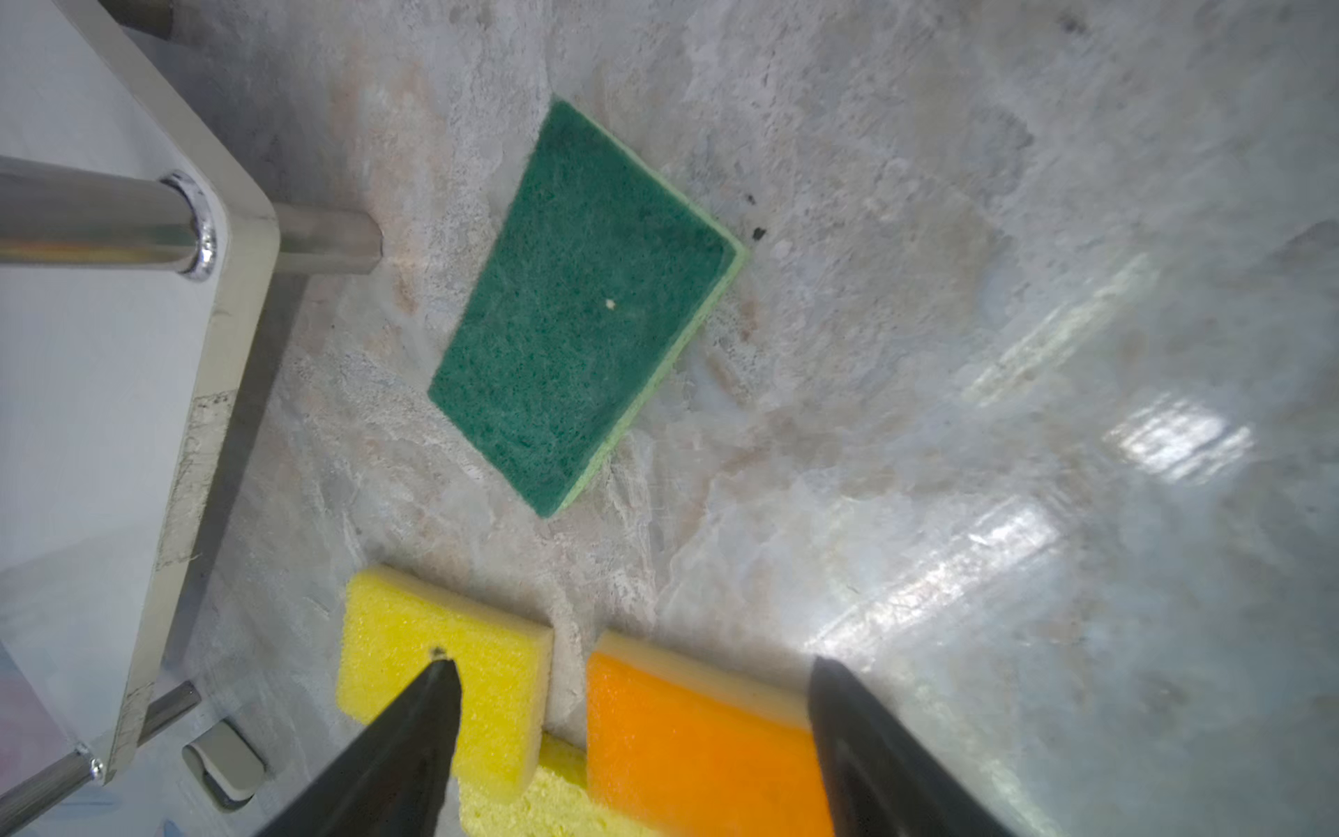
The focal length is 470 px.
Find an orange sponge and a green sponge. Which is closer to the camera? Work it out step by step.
Orange sponge: pixel (699, 742), depth ≈ 17.7 cm
Green sponge: pixel (611, 266), depth ≈ 14.6 cm
Depths: 14.6 < 17.7
Answer: green sponge
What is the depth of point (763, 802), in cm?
17.1
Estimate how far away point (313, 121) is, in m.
0.206
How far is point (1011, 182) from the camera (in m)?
0.119
